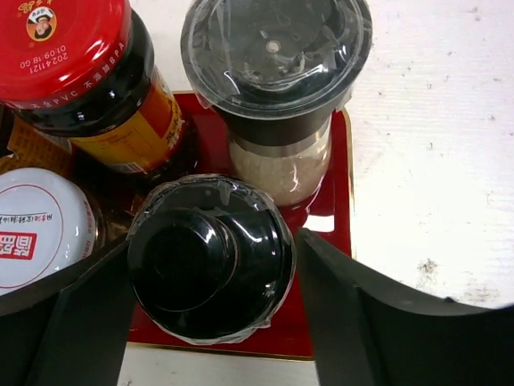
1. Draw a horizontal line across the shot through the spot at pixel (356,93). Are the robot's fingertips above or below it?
below
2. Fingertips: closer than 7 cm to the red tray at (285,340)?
no
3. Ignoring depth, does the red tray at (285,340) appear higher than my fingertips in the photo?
no
